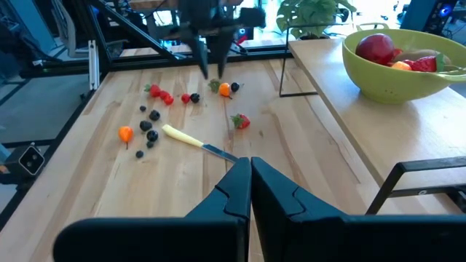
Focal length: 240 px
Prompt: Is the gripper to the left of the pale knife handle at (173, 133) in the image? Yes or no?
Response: no

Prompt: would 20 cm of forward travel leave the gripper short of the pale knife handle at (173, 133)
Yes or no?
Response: yes

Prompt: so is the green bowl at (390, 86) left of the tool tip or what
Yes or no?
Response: no

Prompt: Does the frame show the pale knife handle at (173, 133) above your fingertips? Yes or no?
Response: yes

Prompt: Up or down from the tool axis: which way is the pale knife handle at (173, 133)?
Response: down

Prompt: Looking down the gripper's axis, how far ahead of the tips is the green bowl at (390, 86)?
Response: 18.7 cm

